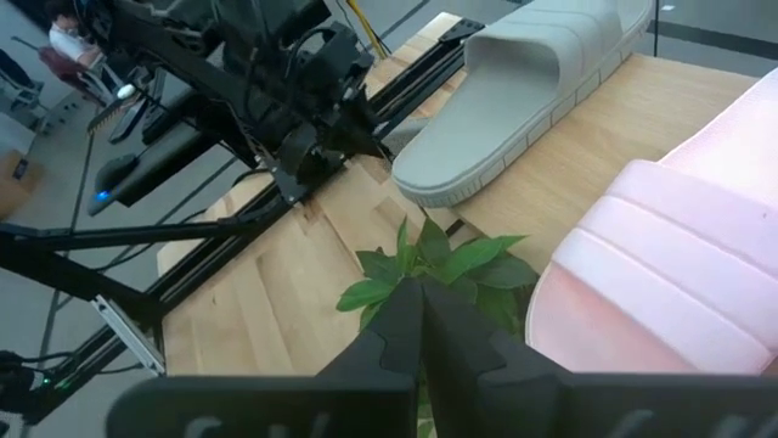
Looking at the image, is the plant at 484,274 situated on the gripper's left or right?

right

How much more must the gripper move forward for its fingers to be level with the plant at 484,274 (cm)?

11.4

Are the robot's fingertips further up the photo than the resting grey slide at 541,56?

no

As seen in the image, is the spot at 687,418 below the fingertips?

yes

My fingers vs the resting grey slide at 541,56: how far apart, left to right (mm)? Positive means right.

105

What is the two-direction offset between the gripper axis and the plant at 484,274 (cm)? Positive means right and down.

(4.9, 5.6)

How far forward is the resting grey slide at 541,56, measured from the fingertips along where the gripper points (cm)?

21.9

